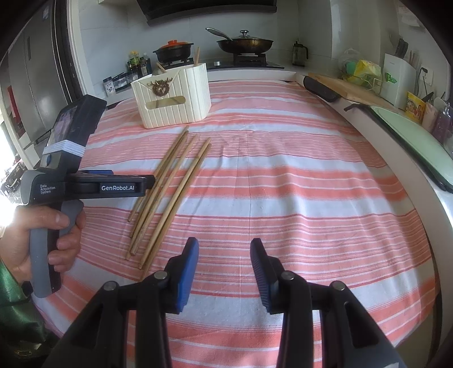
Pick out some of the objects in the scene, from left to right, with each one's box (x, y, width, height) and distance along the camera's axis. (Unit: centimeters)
- wooden chopstick: [130, 134, 68, 121], 19.5 cm
- white basket: [131, 63, 80, 66], 31.5 cm
- wooden chopstick: [139, 138, 72, 131], 21.8 cm
- wooden chopstick: [141, 143, 70, 138], 16.4 cm
- black pot: [153, 40, 40, 24], 70.1 cm
- black gas stove: [161, 57, 33, 13], 83.0 cm
- black gas stove: [206, 54, 78, 16], 74.4 cm

